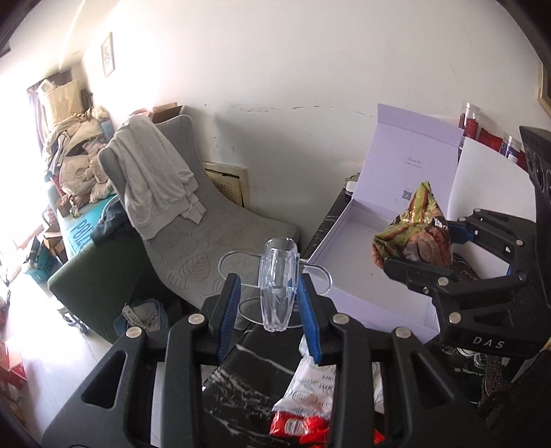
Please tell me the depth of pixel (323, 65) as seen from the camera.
About 489 millimetres from the camera.
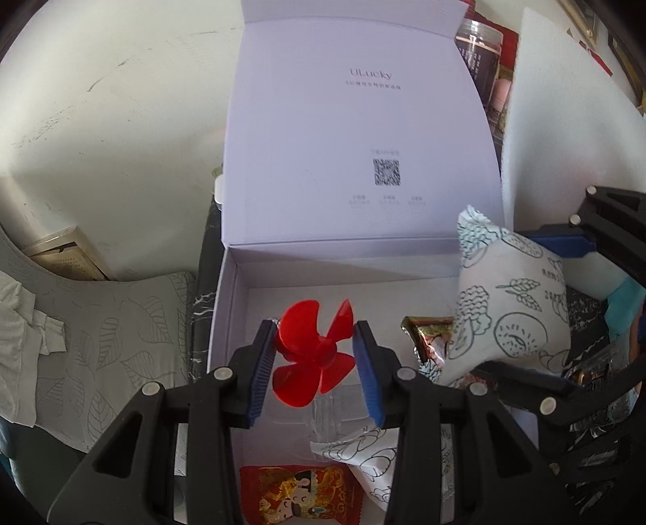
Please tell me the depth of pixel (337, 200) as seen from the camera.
About 159 millimetres from the camera.
